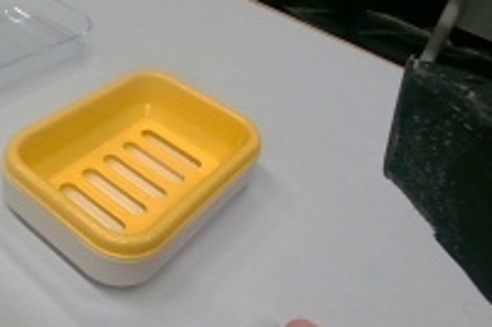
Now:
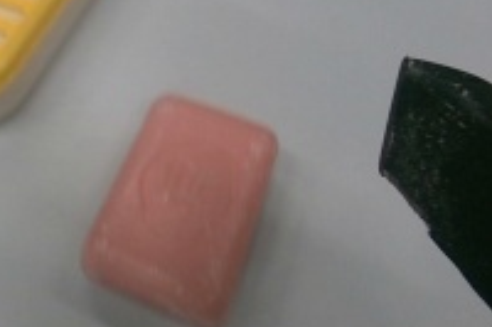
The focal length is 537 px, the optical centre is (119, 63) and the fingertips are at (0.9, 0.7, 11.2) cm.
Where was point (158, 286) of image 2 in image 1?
out of view
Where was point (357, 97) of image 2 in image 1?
out of view
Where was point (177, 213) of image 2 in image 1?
out of view
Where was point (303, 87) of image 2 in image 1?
out of view
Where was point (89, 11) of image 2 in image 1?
[222, 212]
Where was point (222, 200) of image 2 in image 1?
out of view
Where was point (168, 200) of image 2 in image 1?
out of view
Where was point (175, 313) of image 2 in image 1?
out of view
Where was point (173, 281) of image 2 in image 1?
out of view
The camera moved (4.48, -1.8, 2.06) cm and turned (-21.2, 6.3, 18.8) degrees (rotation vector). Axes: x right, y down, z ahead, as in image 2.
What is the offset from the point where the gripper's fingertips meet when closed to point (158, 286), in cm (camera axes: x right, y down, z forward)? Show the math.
Match in image 1: out of view, so can't triangulate
Depth by eye ≈ 17.2 cm
Right of the camera = (x - centre x) · depth / focal length = (158 - 119) · 17.2 / 537 = 1.2 cm
Down from the camera = (y - centre y) · depth / focal length = (286 - 63) · 17.2 / 537 = 7.1 cm
Offset = (right, down, depth) - fingertips = (1.2, 7.1, 17.2) - (0.9, 0.7, 11.2) = (0.3, 6.4, 6.0) cm
Is that point where the fingertips would close? no
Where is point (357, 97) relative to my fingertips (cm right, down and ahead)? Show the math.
Match in image 1: out of view, so can't triangulate
Depth by eye ≈ 24.7 cm
Right of the camera = (x - centre x) · depth / focal length = (357 - 119) · 24.7 / 537 = 10.9 cm
Down from the camera = (y - centre y) · depth / focal length = (97 - 63) · 24.7 / 537 = 1.6 cm
Offset = (right, down, depth) - fingertips = (10.9, 1.6, 24.7) - (0.9, 0.7, 11.2) = (10.0, 0.9, 13.5) cm
Is that point where the fingertips would close? no
